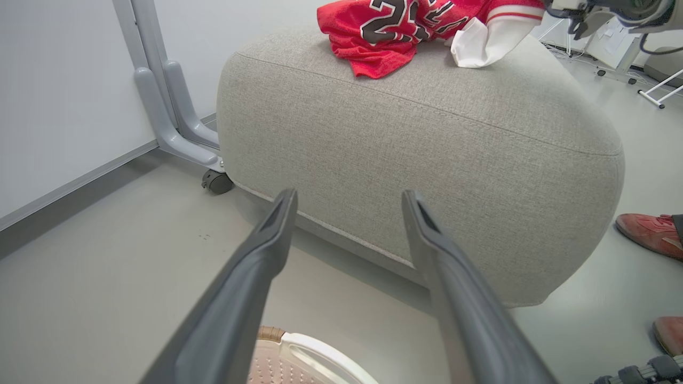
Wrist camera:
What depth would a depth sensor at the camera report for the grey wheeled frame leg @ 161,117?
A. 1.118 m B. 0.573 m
B
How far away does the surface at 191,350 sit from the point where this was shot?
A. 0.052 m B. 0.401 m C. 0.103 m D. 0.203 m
A
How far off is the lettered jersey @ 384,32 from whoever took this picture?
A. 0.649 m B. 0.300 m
B
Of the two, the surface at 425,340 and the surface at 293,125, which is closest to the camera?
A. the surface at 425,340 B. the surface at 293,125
B
